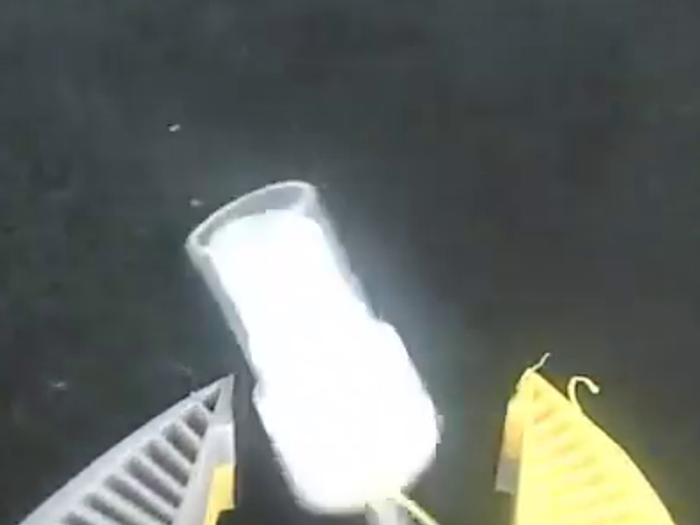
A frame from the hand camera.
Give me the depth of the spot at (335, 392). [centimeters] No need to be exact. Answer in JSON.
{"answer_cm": 11}

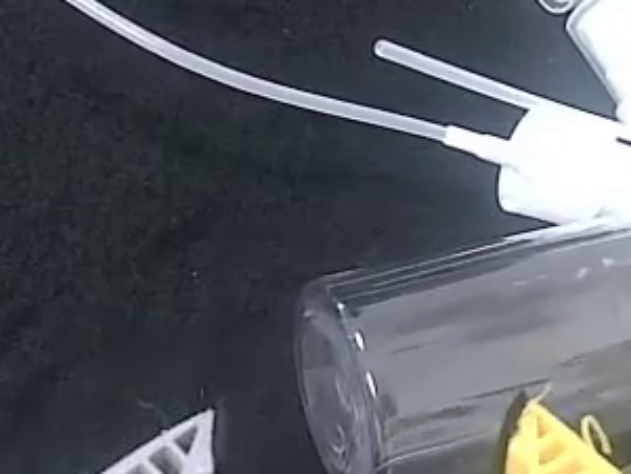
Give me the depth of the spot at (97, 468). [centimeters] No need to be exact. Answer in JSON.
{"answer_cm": 18}

